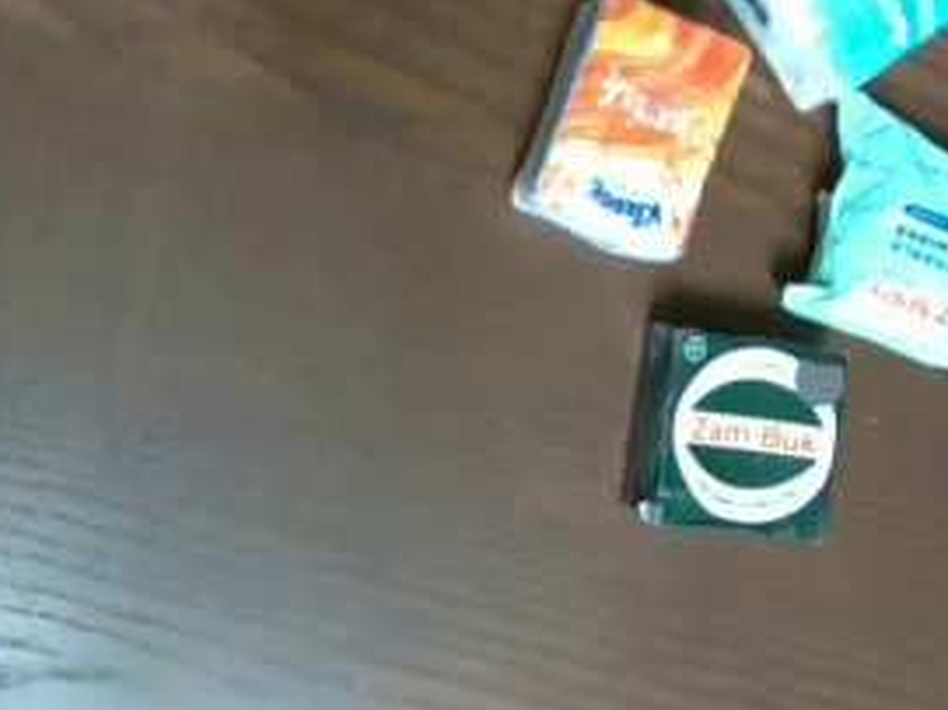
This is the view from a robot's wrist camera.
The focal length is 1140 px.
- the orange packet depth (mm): 351
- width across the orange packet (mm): 55
